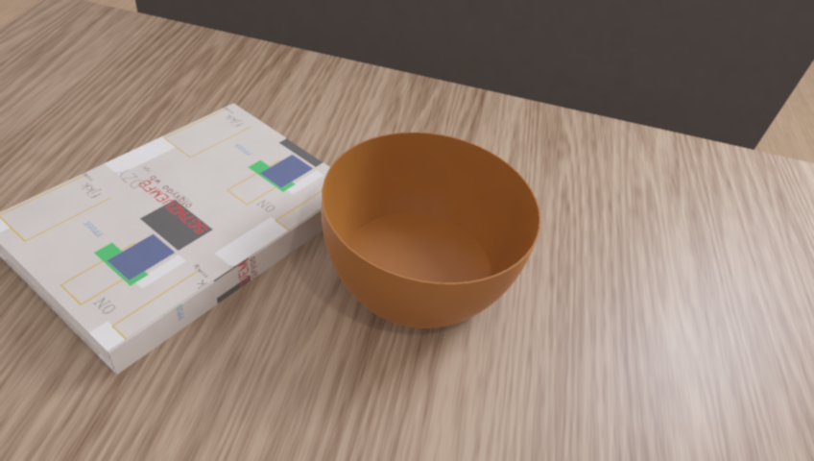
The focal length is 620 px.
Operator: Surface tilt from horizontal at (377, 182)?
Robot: About 73 degrees.
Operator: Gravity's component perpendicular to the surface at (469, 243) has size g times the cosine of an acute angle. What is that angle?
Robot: About 1 degree.
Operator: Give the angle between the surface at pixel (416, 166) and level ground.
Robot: About 79 degrees.
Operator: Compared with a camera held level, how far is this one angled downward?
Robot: About 45 degrees.
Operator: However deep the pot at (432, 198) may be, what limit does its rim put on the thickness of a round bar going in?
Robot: About 0.17 m.
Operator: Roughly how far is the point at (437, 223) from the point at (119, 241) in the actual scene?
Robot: About 0.27 m.
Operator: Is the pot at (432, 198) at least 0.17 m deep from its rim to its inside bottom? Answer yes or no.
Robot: No.
